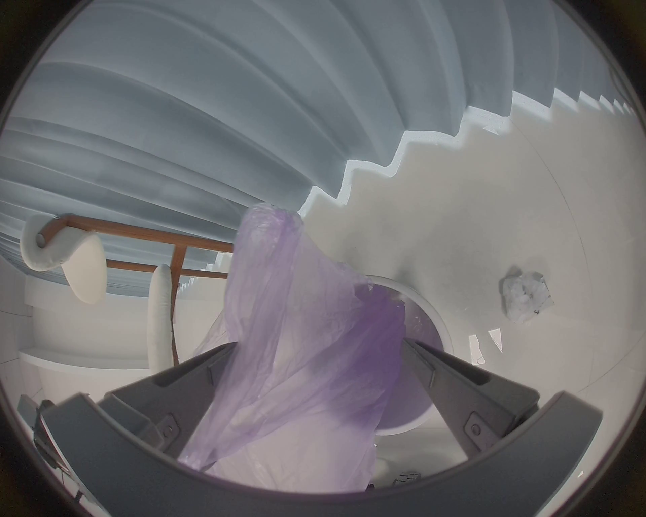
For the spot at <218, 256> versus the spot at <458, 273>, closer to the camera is the spot at <458, 273>.
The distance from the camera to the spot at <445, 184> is three hundred sixty-nine millimetres.
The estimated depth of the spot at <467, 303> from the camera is three hundred thirteen millimetres.
